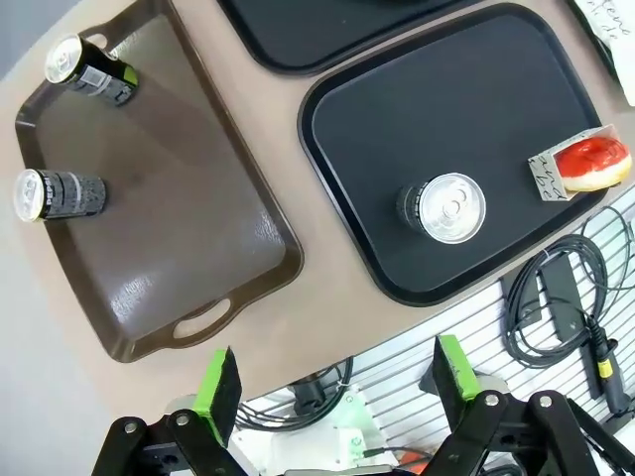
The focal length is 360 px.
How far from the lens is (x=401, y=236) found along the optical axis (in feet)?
1.218

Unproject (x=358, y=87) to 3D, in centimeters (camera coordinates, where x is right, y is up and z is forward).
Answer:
(3.6, 17.7, 34.7)

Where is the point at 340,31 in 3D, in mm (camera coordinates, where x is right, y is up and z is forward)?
(18, 244, 337)

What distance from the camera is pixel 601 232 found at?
0.506 m

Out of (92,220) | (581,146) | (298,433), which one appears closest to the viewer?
(581,146)

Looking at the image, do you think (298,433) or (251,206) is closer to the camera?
(251,206)

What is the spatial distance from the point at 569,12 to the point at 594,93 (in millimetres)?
121

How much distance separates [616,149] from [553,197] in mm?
94

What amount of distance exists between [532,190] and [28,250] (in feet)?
2.201

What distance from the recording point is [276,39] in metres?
0.341

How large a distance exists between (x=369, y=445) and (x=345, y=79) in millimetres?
556

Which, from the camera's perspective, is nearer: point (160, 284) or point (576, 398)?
point (160, 284)

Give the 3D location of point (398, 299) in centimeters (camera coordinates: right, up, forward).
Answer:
(7.9, -4.7, 37.5)

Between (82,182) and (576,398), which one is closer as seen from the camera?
(82,182)

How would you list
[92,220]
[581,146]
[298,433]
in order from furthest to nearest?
[298,433] > [92,220] > [581,146]

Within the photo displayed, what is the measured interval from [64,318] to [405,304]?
0.455 metres

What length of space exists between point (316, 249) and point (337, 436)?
34.1 cm

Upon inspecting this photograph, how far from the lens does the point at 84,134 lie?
0.363 metres

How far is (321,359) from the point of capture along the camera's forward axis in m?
0.399

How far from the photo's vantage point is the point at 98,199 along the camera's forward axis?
0.351 m

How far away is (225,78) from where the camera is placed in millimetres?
351

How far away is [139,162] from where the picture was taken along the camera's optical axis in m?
0.367

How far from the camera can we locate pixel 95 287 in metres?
0.393
